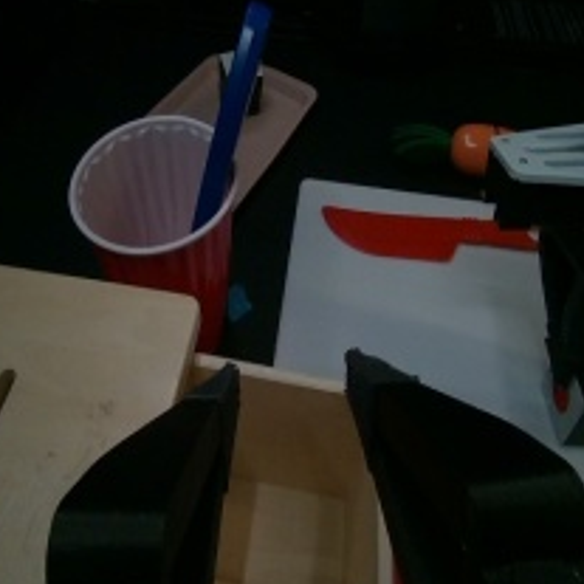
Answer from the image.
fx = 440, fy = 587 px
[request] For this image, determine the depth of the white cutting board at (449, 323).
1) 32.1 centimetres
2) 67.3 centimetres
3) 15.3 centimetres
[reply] 1) 32.1 centimetres
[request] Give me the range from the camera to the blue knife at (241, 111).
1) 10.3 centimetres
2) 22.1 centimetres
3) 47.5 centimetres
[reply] 2) 22.1 centimetres
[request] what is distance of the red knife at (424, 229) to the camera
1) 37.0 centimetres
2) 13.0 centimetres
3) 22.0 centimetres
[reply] 1) 37.0 centimetres
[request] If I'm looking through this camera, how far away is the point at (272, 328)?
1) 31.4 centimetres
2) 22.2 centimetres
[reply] 1) 31.4 centimetres
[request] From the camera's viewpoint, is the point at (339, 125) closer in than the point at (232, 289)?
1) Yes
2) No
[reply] 2) No
